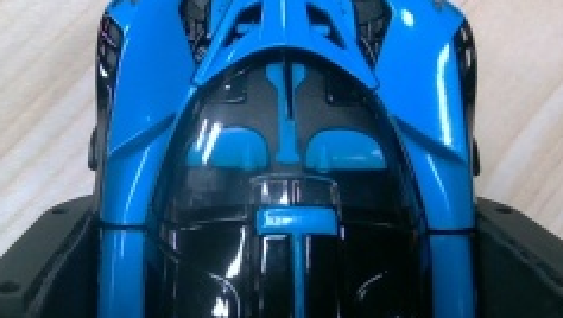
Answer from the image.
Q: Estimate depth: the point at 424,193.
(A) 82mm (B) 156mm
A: A
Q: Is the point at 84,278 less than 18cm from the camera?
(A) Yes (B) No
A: A
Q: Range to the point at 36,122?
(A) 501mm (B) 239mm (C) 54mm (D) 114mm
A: D
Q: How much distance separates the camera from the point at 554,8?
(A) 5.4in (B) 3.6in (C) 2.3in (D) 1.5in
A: A
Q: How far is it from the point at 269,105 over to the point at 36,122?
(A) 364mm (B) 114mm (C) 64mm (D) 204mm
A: C
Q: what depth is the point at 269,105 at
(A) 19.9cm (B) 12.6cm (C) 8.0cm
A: C
